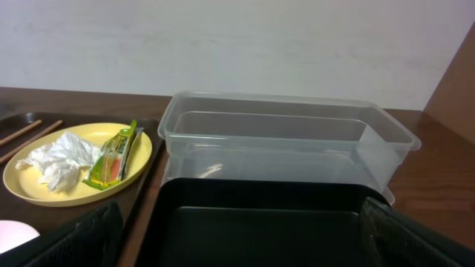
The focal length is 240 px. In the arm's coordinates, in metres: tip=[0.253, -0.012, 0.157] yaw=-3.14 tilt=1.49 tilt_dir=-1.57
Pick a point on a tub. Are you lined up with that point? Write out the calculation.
Tub: pixel (289, 141)
Where the gripper would land if lowered straight down: below the picture
Gap right in the picture: about 0.064 m
Gap up in the picture: about 0.173 m
Picture right, in the arm's axes = (cos(yaw), sin(yaw)) = (cos(-3.14), sin(-3.14)) = (-1.000, -0.002)
Picture up, in the arm's axes = (-sin(yaw), cos(yaw)) = (0.002, -1.000)
Move = gap right * picture right + gap up * picture up = 0.064 * (-1.000, -0.002) + 0.173 * (0.002, -1.000) = (-0.064, -0.173) m
Goal = tip + move = (0.253, -0.012) + (-0.064, -0.173) = (0.189, -0.185) m
Distance to move = sqrt((-0.064)^2 + (-0.173)^2) = 0.184 m
Lined up (within 0.02 m)? 0.184 >= 0.02, so no
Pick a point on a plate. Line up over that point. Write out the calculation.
Plate: pixel (30, 185)
Where the gripper would land if lowered straight down: below the picture
Gap right in the picture: about -0.259 m
Gap up in the picture: about 0.167 m
Picture right, in the arm's axes = (cos(yaw), sin(yaw)) = (cos(-3.14), sin(-3.14)) = (-1.000, -0.002)
Picture up, in the arm's axes = (-sin(yaw), cos(yaw)) = (0.002, -1.000)
Move = gap right * picture right + gap up * picture up = -0.259 * (-1.000, -0.002) + 0.167 * (0.002, -1.000) = (0.259, -0.166) m
Goal = tip + move = (0.253, -0.012) + (0.259, -0.166) = (0.512, -0.178) m
Distance to move = sqrt(0.259^2 + (-0.166)^2) = 0.308 m
Lined up before moving (within 0.02 m)? 0.308 >= 0.02, so no
